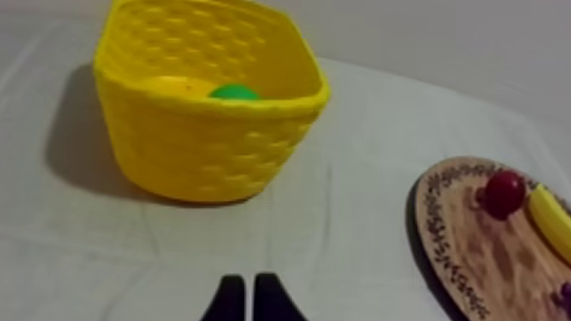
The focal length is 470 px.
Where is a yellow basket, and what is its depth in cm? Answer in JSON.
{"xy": [191, 39], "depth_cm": 51.4}
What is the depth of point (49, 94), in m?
0.489
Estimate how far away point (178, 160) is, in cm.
35.6
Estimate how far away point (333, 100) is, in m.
0.611
